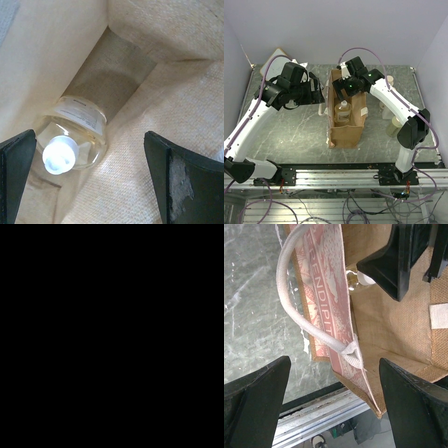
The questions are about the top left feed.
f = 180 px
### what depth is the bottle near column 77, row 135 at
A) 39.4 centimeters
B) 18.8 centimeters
B) 18.8 centimeters

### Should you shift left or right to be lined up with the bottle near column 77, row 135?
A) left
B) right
A) left

